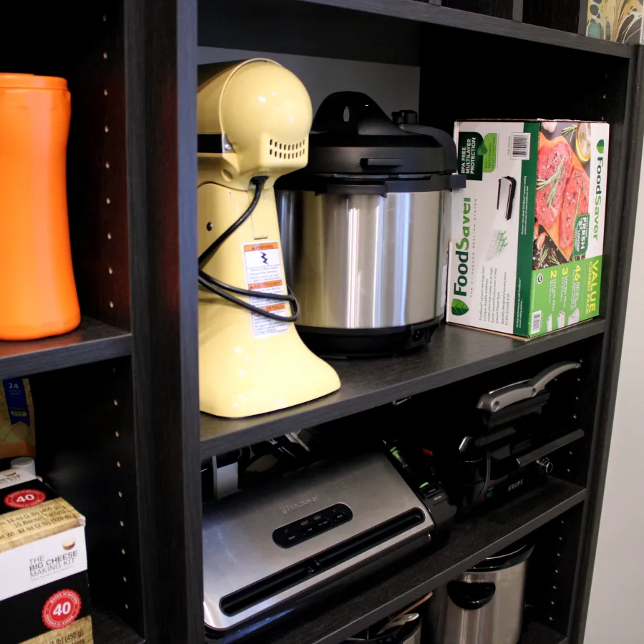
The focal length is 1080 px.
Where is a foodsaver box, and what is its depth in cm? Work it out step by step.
Pixel: (528, 224)
Opposite edges: (513, 333), (541, 121)
Span in the image = √((541 − 513)² + (333 − 121)²) = 214 px
Actual span ≈ 28.2 cm
Distance = focal length × actual span ÷ span in the image = 1080 × 28.2 ÷ 214 = 142.3 cm
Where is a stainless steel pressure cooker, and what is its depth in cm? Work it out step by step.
Pixel: (368, 229)
Opposite edges: (363, 353), (372, 100)
Span in the image = √((372 − 363)² + (353 − 100)²) = 253 px
Actual span ≈ 29.5 cm
Distance = focal length × actual span ÷ span in the image = 1080 × 29.5 ÷ 253 = 125.9 cm
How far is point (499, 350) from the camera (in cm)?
136.0
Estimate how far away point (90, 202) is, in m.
1.049
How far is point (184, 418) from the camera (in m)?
1.022
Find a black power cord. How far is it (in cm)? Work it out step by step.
Pixel: (231, 289)
Opposite edges: (251, 179), (257, 313)
Span in the image = √((257 − 251)² + (313 − 179)²) = 134 px
Actual span ≈ 14.0 cm
Distance = focal length × actual span ÷ span in the image = 1080 × 14.0 ÷ 134 = 112.8 cm
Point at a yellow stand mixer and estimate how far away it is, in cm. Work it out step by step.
Pixel: (248, 242)
Opposite edges: (245, 61), (254, 413)
Span in the image = √((254 − 245)² + (413 − 61)²) = 352 px
Actual span ≈ 36.5 cm
Distance = focal length × actual span ÷ span in the image = 1080 × 36.5 ÷ 352 = 112.0 cm
